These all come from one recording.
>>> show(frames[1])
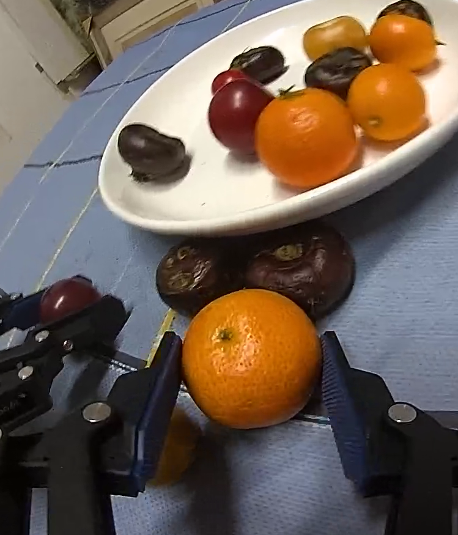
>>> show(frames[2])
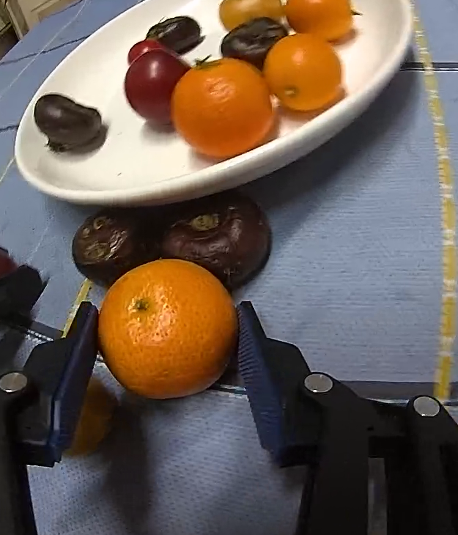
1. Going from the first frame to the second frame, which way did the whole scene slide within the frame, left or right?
left
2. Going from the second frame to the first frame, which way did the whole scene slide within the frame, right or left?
right
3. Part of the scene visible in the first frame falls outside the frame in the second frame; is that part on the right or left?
left
